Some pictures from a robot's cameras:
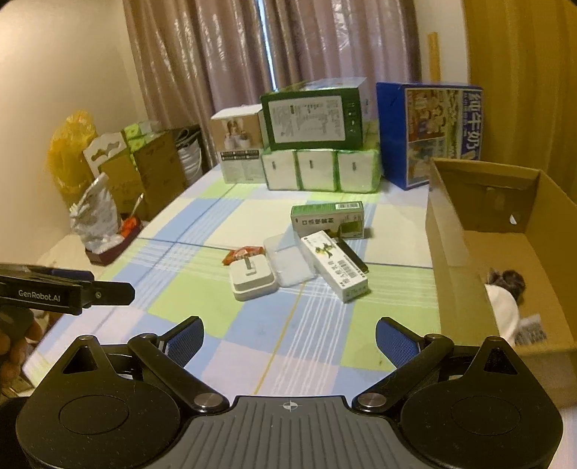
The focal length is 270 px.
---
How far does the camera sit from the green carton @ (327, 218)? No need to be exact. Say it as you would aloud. Forty-four centimetres.
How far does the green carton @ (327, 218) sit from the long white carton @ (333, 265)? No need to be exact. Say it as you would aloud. Nine centimetres.
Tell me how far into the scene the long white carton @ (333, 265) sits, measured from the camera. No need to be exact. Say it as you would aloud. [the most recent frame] Thirty-eight centimetres.
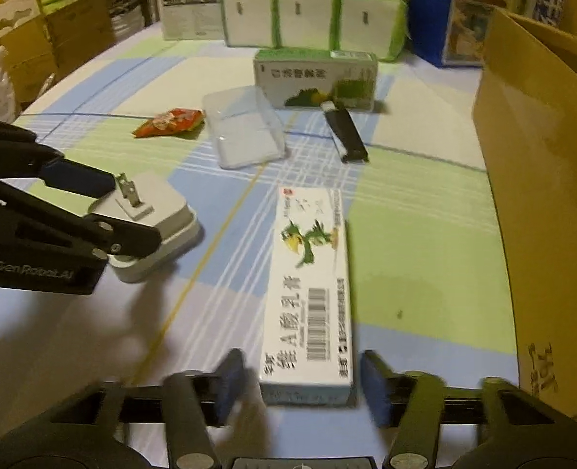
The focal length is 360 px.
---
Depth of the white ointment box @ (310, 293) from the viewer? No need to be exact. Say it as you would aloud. Seventeen centimetres.
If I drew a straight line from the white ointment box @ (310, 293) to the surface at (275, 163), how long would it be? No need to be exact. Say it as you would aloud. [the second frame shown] Fifteen centimetres.
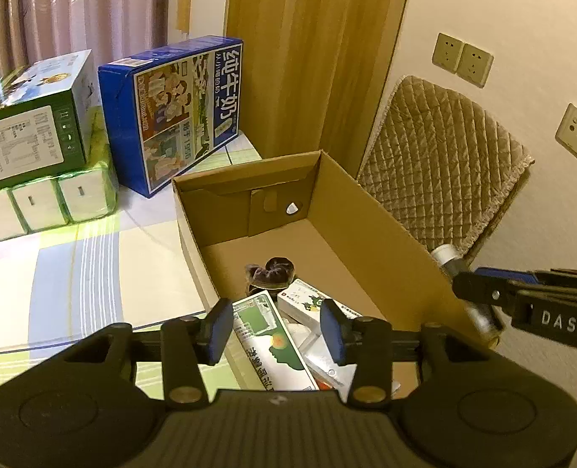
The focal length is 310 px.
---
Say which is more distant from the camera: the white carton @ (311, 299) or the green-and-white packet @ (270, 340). The white carton.
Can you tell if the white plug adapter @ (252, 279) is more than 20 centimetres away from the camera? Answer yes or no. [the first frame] Yes.
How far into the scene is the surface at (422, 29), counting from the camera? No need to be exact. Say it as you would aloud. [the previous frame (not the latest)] Forty-five centimetres.
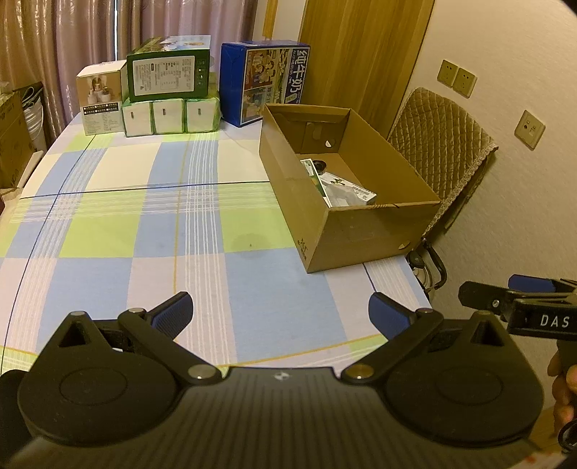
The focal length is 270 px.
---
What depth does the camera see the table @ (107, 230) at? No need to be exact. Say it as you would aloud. Forty centimetres.
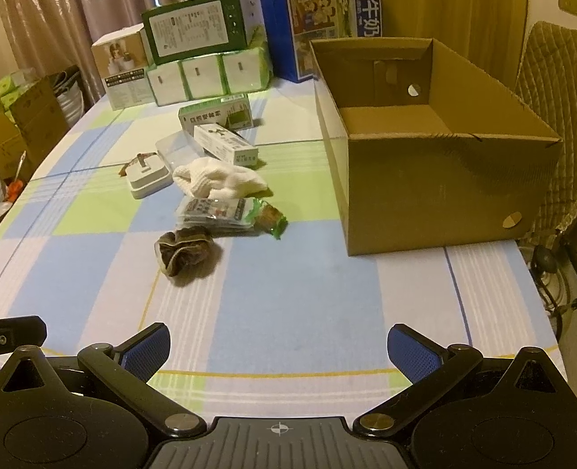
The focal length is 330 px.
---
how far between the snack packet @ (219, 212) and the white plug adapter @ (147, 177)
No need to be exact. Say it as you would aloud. Sixteen centimetres.
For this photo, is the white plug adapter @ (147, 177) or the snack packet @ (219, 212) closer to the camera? The snack packet.
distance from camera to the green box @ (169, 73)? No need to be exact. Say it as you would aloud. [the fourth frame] Fifty-two centimetres.
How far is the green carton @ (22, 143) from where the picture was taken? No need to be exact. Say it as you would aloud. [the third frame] Thirty-one centimetres.
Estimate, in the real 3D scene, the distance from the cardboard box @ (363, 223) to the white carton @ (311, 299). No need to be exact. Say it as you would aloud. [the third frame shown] Twelve centimetres.
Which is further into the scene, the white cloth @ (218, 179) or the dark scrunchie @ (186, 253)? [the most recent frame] The white cloth.
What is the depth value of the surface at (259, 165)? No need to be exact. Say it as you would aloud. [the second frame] Twenty-nine centimetres.
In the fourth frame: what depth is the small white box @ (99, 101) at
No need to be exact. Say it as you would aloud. Fifty-three centimetres.
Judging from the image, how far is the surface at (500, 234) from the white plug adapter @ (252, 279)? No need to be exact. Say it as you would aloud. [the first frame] Forty-four centimetres.
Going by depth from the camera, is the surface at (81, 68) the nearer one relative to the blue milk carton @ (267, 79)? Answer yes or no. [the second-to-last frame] No.
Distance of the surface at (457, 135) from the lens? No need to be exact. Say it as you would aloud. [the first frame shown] Fifty-four centimetres.
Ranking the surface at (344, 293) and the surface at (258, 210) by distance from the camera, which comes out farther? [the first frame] The surface at (258, 210).
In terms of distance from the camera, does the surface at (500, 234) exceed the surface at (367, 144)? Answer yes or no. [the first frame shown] No.
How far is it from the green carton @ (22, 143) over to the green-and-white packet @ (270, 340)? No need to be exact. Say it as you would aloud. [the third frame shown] Forty-three centimetres.
